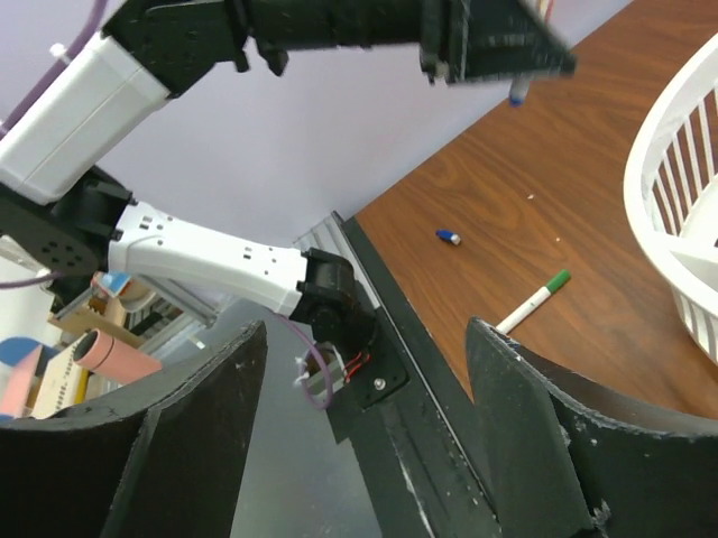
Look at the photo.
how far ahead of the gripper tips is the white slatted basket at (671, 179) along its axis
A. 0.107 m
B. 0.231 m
B
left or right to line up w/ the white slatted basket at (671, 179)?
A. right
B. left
A
